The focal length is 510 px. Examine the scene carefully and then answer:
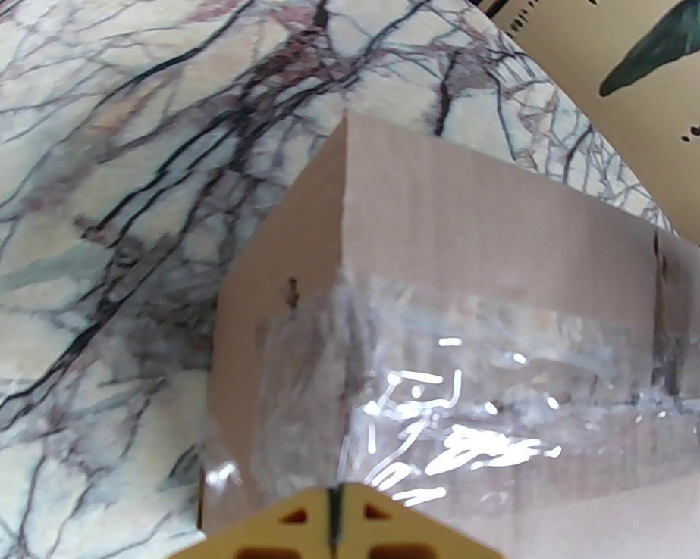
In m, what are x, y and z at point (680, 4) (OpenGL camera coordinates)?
(0.341, 0.272, -0.363)

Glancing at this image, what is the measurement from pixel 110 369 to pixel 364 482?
0.18 m

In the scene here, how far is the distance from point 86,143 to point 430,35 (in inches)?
11.78

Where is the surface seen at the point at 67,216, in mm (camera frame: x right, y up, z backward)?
(-149, 32, -236)

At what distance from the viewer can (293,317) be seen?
12.3cm

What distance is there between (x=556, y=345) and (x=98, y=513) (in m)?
0.21

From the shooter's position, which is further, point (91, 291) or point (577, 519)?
point (91, 291)

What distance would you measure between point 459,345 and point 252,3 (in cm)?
32.6

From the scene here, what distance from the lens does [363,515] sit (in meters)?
0.08

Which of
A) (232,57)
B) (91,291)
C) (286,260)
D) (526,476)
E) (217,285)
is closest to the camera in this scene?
(526,476)

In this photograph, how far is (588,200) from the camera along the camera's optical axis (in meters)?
0.14

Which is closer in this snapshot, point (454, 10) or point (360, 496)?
point (360, 496)

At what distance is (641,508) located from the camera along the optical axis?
126 millimetres

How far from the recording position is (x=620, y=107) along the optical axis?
49.3 cm

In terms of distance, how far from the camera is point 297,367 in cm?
11.4

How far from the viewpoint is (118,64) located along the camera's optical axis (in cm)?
27.2

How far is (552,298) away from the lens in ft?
0.40

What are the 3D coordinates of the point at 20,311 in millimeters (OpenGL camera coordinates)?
(-164, -18, -212)

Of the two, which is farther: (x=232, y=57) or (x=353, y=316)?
(x=232, y=57)

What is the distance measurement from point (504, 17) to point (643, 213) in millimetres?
268

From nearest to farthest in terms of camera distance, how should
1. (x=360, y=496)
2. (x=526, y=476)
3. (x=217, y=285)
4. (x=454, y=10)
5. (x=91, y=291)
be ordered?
(x=360, y=496), (x=526, y=476), (x=91, y=291), (x=217, y=285), (x=454, y=10)

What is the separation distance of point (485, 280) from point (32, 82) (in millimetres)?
284

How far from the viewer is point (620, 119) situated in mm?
505
